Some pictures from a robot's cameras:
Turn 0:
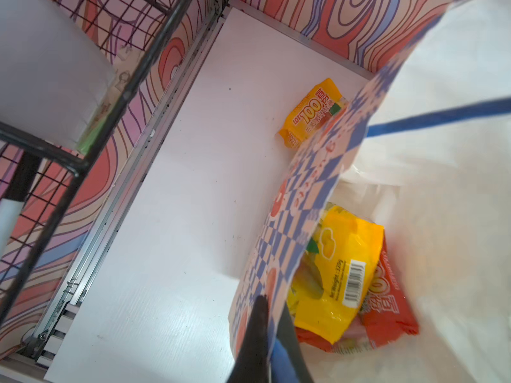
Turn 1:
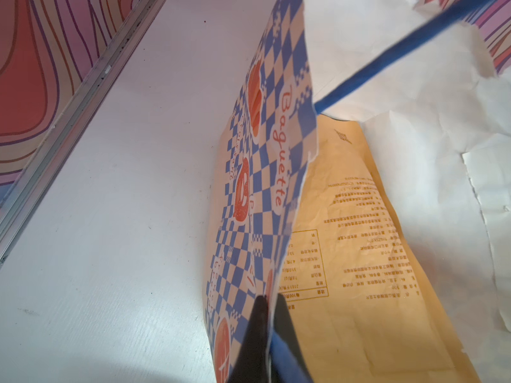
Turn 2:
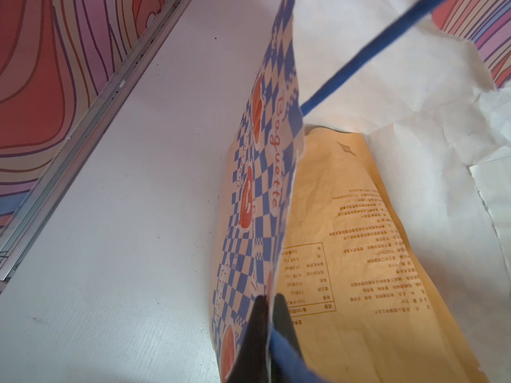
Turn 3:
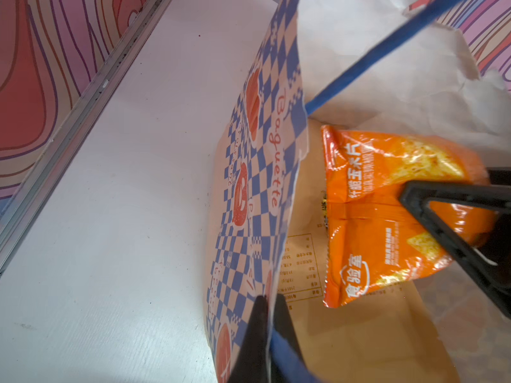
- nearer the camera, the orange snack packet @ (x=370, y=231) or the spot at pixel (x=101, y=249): orange snack packet @ (x=370, y=231)
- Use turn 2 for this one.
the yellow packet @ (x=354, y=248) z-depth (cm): 17.8
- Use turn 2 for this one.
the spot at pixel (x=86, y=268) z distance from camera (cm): 28.6
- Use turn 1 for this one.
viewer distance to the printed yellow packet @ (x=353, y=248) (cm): 17.6
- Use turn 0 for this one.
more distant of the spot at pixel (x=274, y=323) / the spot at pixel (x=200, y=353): spot at pixel (x=200, y=353)
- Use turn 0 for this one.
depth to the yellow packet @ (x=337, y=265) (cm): 22.7
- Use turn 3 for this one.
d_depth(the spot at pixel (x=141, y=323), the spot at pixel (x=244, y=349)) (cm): 22.0
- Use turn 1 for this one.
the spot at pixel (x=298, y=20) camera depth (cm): 7.4
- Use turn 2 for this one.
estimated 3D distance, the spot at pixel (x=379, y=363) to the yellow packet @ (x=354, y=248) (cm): 7.5
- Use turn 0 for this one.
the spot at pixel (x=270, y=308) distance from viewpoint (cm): 8.1
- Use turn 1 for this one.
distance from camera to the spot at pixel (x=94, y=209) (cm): 29.5
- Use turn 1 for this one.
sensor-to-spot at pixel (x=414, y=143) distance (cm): 17.1
